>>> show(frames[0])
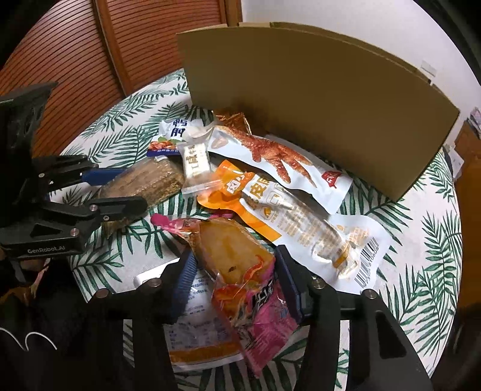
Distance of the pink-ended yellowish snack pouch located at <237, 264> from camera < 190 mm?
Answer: yes
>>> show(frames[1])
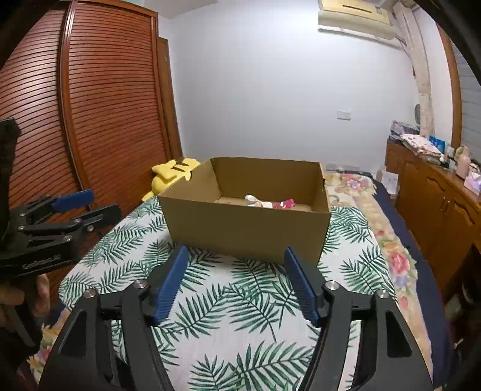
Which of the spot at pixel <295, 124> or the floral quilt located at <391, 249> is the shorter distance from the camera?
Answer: the floral quilt located at <391, 249>
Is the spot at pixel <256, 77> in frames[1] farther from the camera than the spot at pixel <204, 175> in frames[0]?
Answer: yes
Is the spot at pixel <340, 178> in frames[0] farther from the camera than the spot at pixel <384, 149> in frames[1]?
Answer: no
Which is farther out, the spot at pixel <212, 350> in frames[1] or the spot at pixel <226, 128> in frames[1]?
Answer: the spot at pixel <226, 128> in frames[1]
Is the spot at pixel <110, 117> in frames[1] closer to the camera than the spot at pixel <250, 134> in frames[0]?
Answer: no
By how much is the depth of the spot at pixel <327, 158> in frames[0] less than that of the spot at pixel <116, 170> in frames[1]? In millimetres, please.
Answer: 647 mm
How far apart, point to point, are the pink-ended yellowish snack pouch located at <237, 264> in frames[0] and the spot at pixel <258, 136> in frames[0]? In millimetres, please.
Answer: about 133 mm
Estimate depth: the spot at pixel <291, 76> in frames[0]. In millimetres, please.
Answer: about 131 mm
